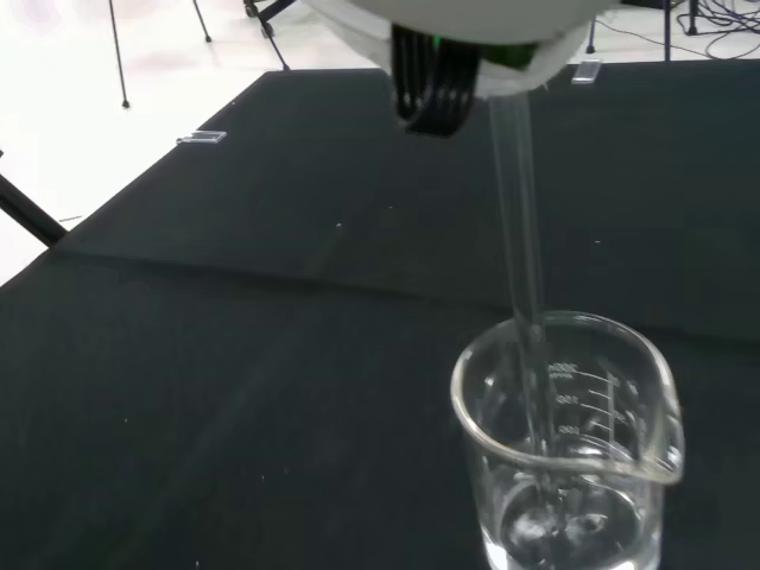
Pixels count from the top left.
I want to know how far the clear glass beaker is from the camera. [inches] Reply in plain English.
It's about 10.4 inches away.
